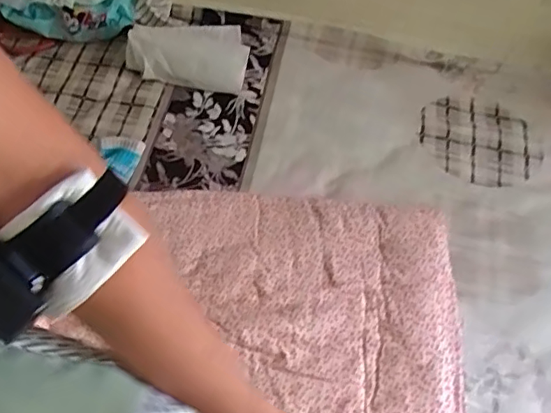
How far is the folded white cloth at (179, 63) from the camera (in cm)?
87.6
